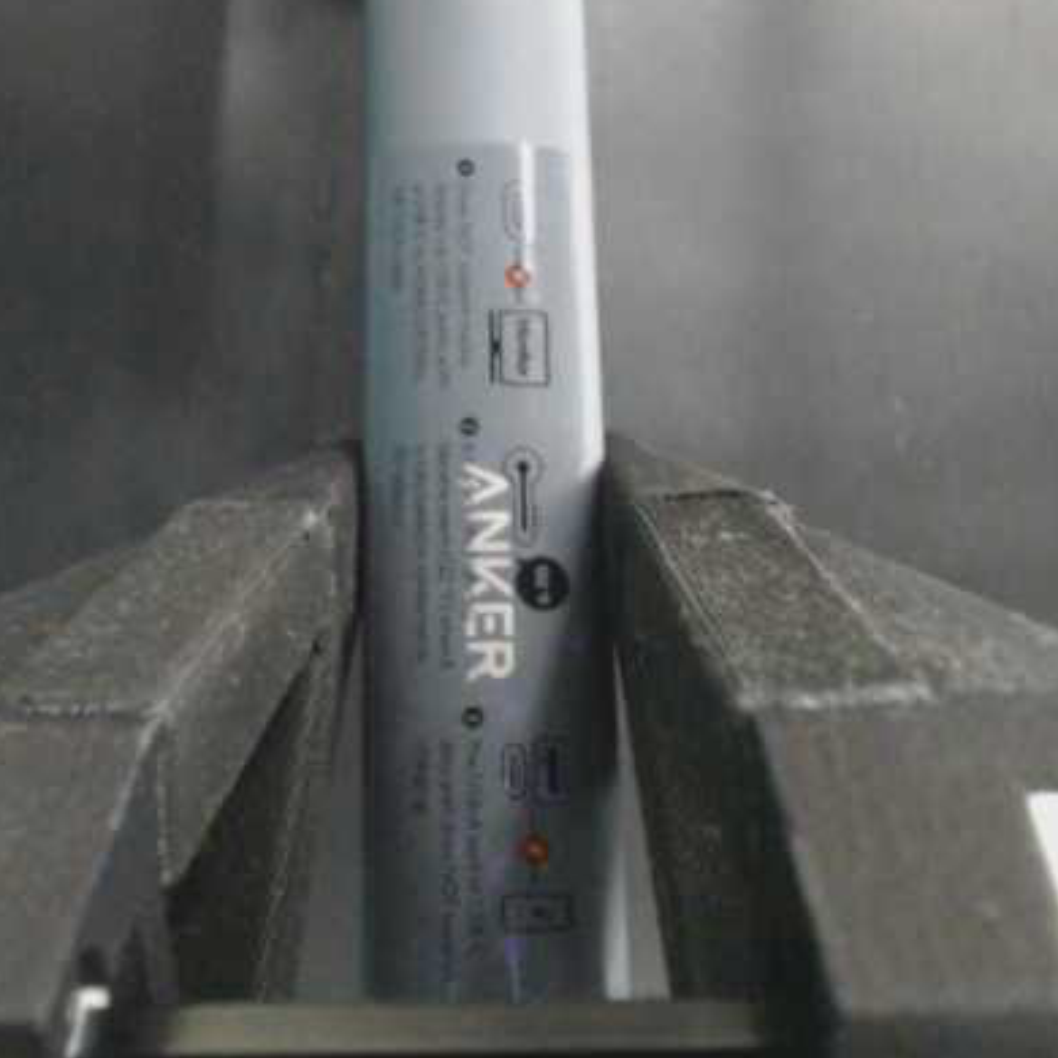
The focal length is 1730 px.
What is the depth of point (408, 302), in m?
0.154
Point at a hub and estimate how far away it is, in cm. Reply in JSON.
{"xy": [486, 473], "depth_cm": 15.0}
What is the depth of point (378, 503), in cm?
15.2
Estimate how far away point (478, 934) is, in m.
0.144
